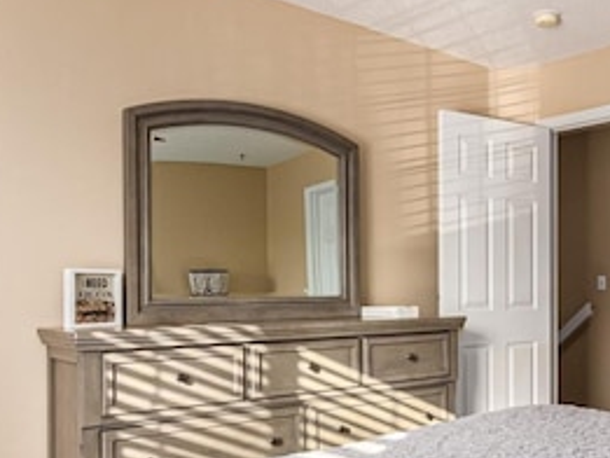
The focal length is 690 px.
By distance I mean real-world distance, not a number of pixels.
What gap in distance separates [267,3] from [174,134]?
796mm

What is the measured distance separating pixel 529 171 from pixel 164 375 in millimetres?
2430

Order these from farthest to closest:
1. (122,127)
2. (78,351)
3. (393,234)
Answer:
(393,234) > (122,127) > (78,351)

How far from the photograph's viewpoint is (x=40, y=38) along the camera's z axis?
110 inches

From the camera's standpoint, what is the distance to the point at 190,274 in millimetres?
2994

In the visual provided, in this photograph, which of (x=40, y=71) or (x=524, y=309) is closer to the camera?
(x=40, y=71)

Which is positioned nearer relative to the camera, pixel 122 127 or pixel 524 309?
pixel 122 127

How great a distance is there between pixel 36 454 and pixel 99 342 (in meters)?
0.59

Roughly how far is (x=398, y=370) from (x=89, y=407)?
1317 millimetres

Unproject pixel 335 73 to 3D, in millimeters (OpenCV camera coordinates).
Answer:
(178, -763, 3519)

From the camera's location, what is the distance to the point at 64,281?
9.02 feet

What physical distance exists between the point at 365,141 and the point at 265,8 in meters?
0.79

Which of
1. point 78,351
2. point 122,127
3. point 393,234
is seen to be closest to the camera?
point 78,351

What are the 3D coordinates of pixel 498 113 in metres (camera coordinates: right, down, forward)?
(1.21, -0.71, 4.16)

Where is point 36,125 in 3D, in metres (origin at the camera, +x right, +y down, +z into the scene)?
(-0.94, -0.36, 2.76)

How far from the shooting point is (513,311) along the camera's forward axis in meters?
3.79

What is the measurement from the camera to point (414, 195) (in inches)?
147

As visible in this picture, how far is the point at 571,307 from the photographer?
5099mm

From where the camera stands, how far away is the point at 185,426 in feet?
8.34

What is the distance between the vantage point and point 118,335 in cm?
244

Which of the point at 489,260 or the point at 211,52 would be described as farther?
the point at 489,260

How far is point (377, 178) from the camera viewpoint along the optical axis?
3617 millimetres

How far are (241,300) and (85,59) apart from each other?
1113 millimetres
